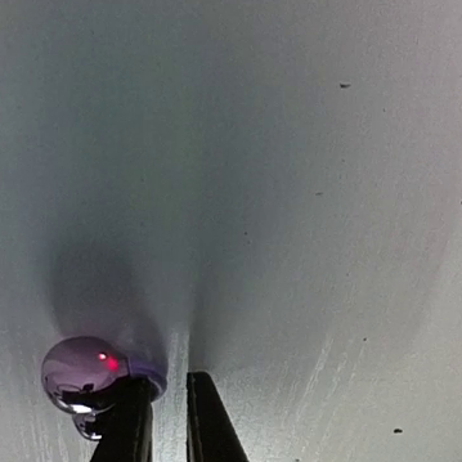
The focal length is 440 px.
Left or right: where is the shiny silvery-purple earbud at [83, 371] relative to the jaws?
left

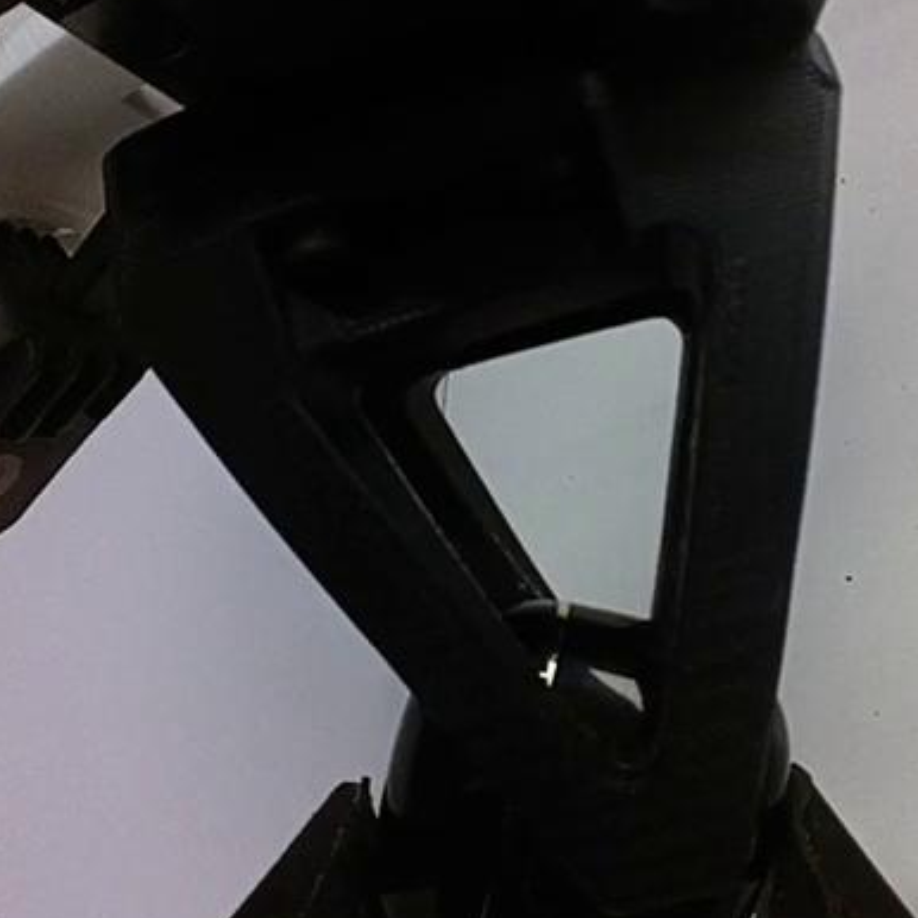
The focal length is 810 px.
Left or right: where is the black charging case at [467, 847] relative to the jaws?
left

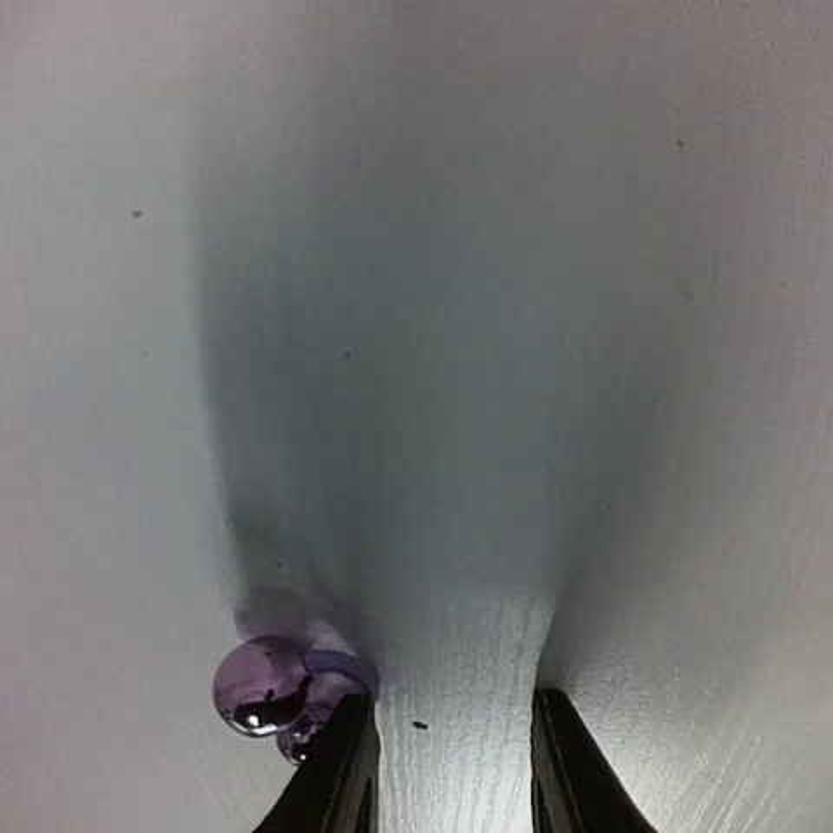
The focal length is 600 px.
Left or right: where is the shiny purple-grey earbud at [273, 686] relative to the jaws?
left

